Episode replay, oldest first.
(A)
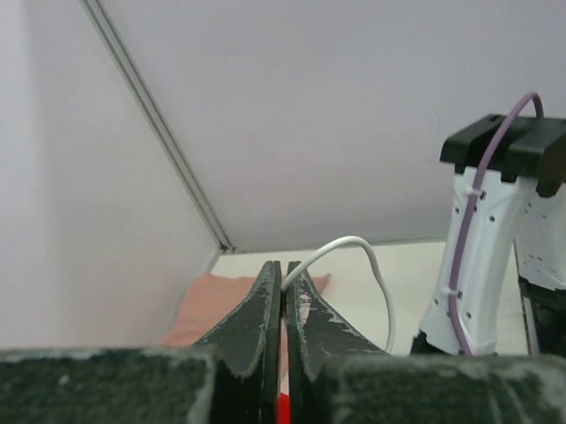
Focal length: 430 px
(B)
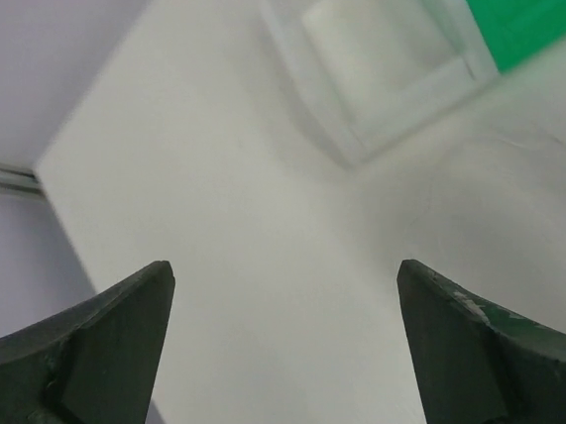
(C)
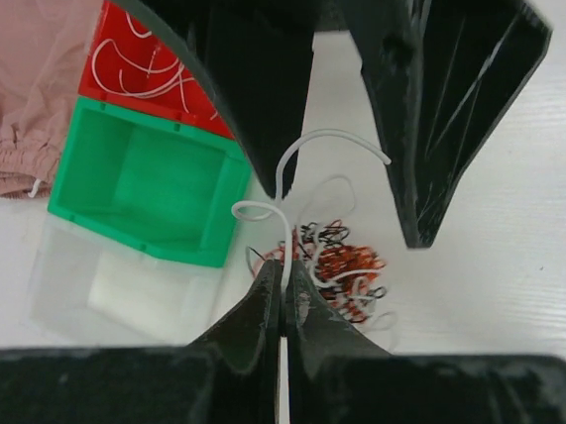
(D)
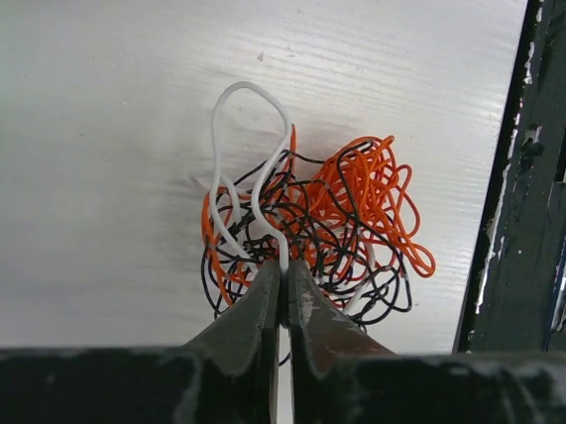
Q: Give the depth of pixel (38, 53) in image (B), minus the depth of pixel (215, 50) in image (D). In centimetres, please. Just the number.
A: 29.8
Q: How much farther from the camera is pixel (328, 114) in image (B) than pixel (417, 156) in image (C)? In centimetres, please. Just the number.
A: 26.0
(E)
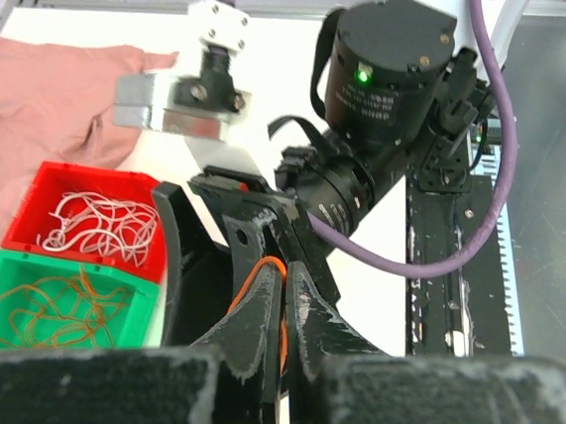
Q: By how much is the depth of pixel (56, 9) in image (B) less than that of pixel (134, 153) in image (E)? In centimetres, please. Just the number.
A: 14.5
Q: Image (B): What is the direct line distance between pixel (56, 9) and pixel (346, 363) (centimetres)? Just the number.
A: 48.7
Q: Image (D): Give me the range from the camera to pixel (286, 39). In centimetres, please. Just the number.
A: 21.5
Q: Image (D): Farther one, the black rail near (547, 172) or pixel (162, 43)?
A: black rail near (547, 172)
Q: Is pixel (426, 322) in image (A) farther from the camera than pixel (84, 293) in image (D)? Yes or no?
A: Yes
